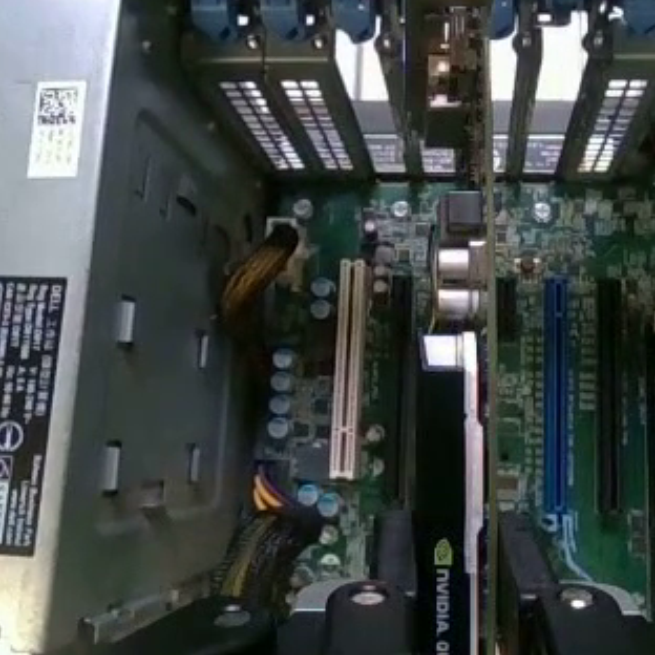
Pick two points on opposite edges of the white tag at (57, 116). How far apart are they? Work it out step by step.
Actual span ≈ 2.5 cm
Edges: (52, 177), (61, 83)
Apparent span = √((61 - 52)² + (177 - 83)²) = 94 px
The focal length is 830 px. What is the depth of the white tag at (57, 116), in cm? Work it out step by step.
Distance = focal length × actual span / apparent span = 830 × 2.5 / 94 = 22.1 cm
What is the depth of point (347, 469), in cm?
31.4
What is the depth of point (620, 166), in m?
0.325
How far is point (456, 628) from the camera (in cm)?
15.3
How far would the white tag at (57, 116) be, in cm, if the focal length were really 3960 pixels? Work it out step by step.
Distance = focal length × actual span / apparent span = 3960 × 2.5 / 94 = 105.3 cm
